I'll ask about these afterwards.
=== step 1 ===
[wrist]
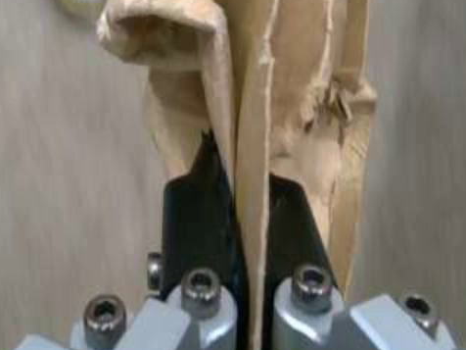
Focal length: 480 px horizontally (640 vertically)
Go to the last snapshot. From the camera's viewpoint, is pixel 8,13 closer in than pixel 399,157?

yep

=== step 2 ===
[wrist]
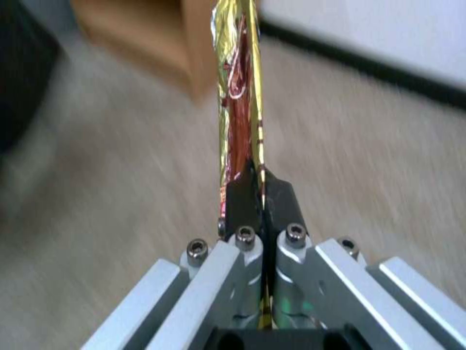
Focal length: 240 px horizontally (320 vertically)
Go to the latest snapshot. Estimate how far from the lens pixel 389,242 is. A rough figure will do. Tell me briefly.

It's 16 inches away.

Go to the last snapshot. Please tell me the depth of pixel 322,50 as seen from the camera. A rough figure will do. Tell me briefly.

The camera is 26 inches from pixel 322,50.

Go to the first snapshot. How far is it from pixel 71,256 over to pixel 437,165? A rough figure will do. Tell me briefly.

It comes to 17 inches.

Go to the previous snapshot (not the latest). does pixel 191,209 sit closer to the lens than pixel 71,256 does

yep

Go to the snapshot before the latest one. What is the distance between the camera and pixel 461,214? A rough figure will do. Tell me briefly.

Its depth is about 23 inches.

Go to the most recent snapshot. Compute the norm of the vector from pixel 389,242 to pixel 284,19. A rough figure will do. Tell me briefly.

20 inches or so.

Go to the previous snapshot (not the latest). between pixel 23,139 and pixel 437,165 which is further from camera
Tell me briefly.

Looks like pixel 437,165.

